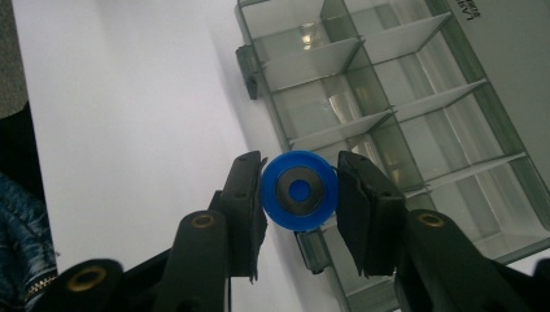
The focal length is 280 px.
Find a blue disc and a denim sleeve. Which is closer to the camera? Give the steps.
Blue disc: pixel (310, 186), depth ~ 9.3 cm
Denim sleeve: pixel (27, 252), depth ~ 20.8 cm
Comparison: 9.3 < 20.8
Closer: blue disc
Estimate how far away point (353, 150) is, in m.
0.198
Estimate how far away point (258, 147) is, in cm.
19.6
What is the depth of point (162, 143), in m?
0.193
